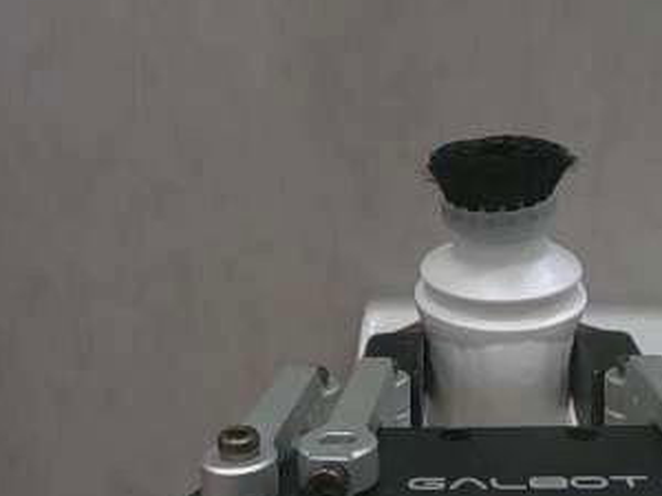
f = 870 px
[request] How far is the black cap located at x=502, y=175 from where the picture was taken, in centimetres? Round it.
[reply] ~19 cm
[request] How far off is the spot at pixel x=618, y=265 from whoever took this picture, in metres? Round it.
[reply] ~0.53 m
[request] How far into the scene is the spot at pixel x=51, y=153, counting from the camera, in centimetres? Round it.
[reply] ~59 cm
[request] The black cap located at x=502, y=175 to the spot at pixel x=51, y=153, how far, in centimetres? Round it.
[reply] ~46 cm
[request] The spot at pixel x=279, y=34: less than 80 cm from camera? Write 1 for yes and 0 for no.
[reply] 1
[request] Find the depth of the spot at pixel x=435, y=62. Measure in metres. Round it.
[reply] ~0.52 m
